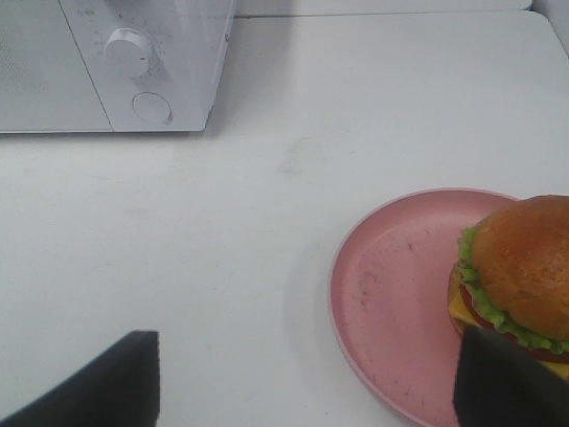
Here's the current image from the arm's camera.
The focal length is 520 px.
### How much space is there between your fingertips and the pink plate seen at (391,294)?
approx. 29.1 cm

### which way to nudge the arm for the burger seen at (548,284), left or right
right

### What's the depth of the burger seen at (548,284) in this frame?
approx. 31.3 cm

